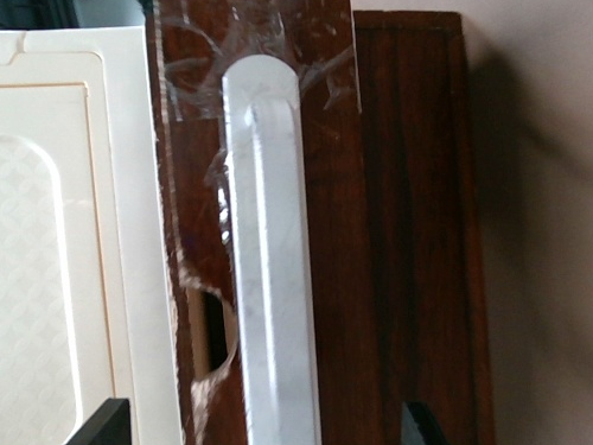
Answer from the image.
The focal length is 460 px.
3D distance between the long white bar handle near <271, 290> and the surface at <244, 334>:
1.9 centimeters
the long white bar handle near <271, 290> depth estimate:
16.1 centimeters
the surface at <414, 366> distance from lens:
30.4 centimeters
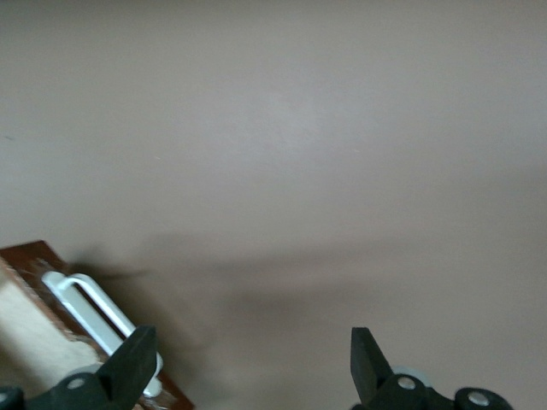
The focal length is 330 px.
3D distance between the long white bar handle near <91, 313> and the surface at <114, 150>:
25.7 centimeters
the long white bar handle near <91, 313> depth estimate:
40.2 centimeters
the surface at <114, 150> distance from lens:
52.9 centimeters
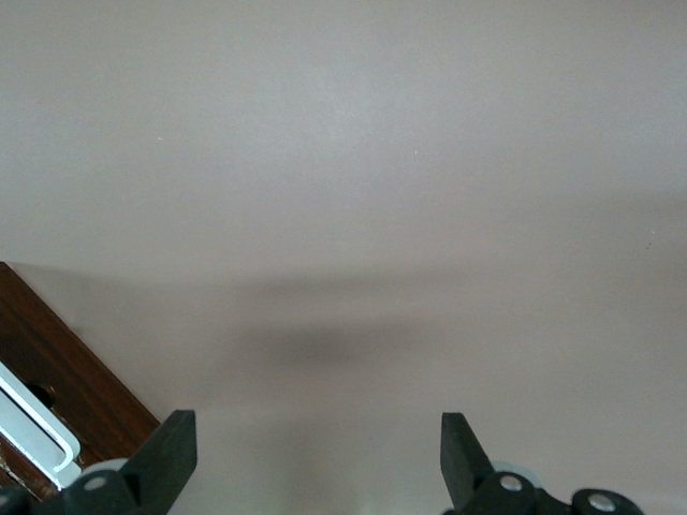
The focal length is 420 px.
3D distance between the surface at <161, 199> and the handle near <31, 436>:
29.3 centimeters
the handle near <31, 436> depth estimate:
42.6 centimeters
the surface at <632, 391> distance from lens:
61.1 centimeters
